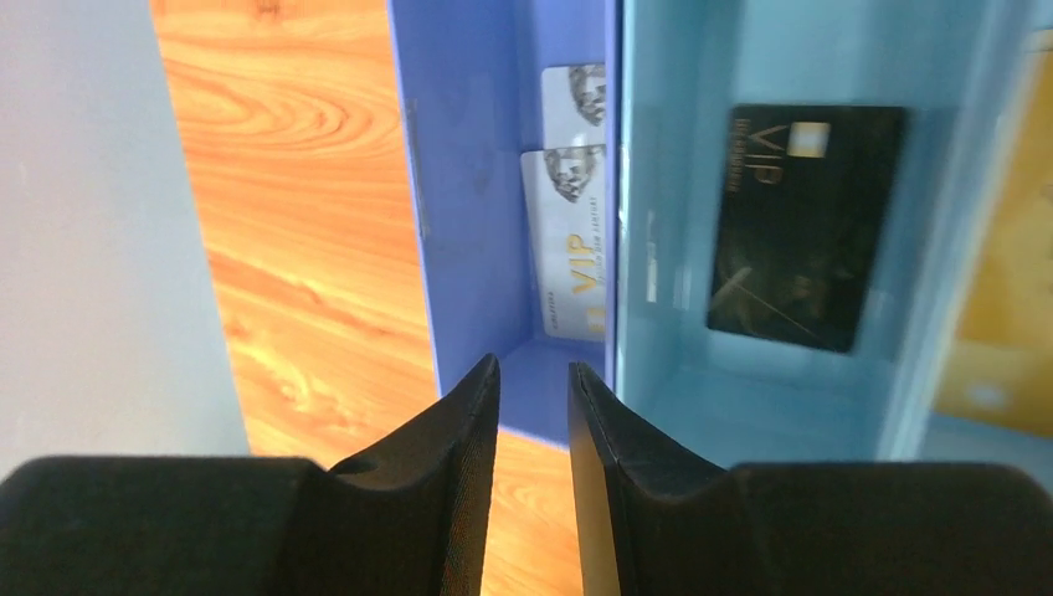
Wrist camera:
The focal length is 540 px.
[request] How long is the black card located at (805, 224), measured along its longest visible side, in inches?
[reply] 3.3 inches
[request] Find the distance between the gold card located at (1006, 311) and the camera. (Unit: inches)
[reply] 6.6 inches
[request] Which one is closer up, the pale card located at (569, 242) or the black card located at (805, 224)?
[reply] The black card
